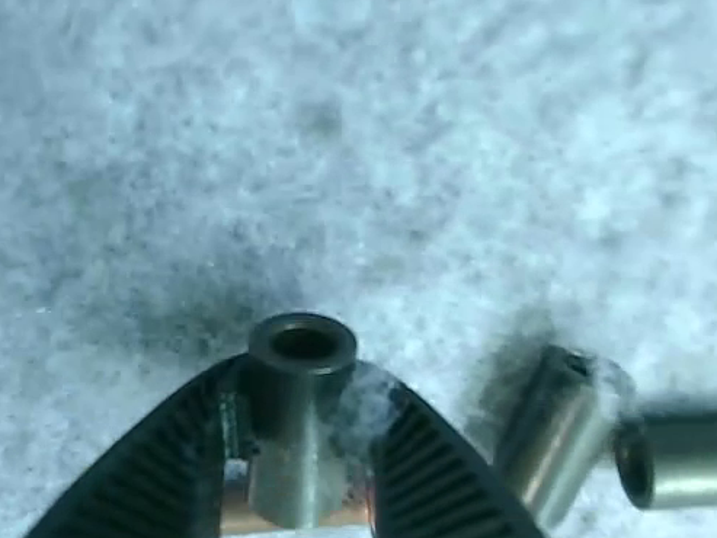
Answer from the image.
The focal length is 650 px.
the surface at (594, 191) depth - 123 millimeters
distance from camera to the sleeve at (303, 343) - 113 millimeters
which nearer the surface at (601, 531) vs the surface at (226, 114) - the surface at (226, 114)
the surface at (444, 114) camera depth - 115 millimeters
depth at the surface at (525, 287) - 130 millimeters
the surface at (109, 130) z distance from camera - 112 millimeters
measured distance the surface at (594, 191) to the sleeve at (303, 343) - 60 millimeters
the surface at (303, 89) depth value - 111 millimeters
